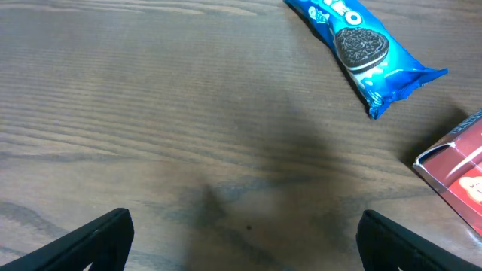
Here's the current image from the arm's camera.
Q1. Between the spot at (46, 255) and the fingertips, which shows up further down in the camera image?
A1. the spot at (46, 255)

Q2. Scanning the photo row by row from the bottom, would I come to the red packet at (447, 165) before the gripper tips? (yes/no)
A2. no

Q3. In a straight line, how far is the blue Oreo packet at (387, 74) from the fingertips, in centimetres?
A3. roughly 16.0cm

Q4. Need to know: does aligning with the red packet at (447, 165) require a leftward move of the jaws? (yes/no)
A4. no

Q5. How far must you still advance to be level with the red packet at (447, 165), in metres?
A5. roughly 0.053m

